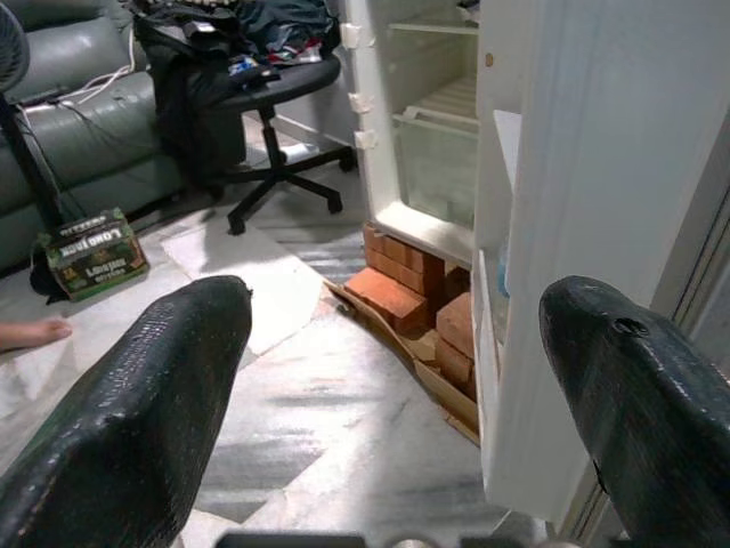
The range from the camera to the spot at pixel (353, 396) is 979 millimetres.
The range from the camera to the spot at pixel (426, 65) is 971 millimetres.
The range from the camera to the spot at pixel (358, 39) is 847 millimetres.
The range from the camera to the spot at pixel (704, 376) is 64 millimetres.
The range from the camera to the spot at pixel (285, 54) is 1292 millimetres.
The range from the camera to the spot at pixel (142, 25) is 1188 millimetres.
